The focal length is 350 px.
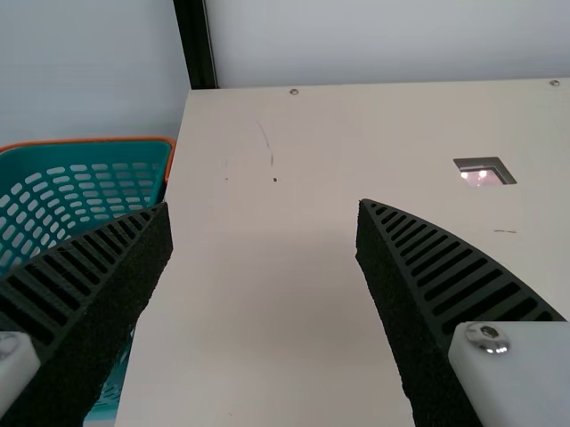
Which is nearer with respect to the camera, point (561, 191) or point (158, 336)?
point (158, 336)

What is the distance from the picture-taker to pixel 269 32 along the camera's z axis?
544mm

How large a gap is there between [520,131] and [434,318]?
0.520 m

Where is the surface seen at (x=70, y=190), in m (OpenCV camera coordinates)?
(-0.372, -0.030, 0.598)

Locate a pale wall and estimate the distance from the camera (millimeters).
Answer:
(383, 40), 567 millimeters

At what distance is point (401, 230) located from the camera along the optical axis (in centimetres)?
10.9

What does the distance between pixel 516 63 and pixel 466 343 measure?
2.370ft

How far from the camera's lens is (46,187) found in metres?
0.570

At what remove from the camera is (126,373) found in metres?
0.271

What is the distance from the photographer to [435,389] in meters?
0.074

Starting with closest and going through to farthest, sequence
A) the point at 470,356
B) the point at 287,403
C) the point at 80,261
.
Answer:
the point at 470,356 → the point at 80,261 → the point at 287,403

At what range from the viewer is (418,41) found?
0.573 metres

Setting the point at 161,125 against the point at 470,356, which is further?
the point at 161,125

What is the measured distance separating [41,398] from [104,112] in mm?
660

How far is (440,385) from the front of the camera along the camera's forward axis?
0.072 m

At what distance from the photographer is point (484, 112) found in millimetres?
516

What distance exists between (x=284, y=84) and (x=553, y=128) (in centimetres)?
41.4

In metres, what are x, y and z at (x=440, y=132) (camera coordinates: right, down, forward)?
(0.217, -0.106, 0.483)
